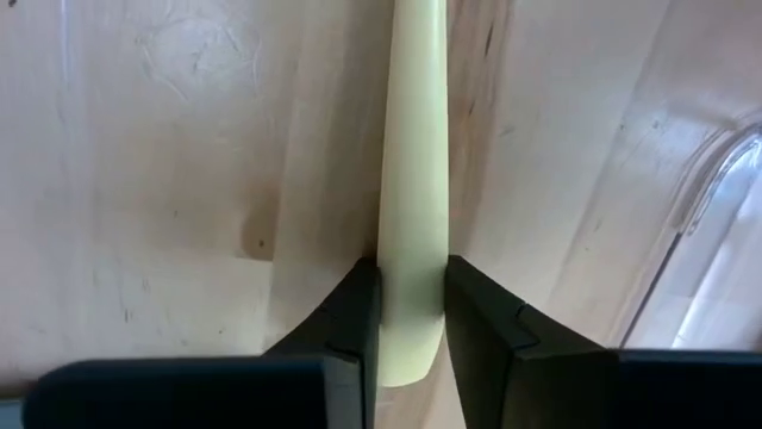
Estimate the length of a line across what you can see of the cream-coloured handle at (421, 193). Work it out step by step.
Real size ≈ 1.6 cm
Edge pixels: (382, 191), (447, 195)
Apparent size = sqrt((447 - 382)^2 + (195 - 191)^2) = 65 px
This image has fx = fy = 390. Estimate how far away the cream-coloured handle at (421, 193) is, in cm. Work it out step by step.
Depth = focal length * real size / apparent size = 390 * 1.6 / 65 = 9.6 cm
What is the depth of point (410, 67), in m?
0.083
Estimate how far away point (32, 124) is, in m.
0.077
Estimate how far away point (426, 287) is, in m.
0.100
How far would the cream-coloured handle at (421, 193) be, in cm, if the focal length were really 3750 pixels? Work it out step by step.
Depth = focal length * real size / apparent size = 3750 * 1.6 / 65 = 92.3 cm
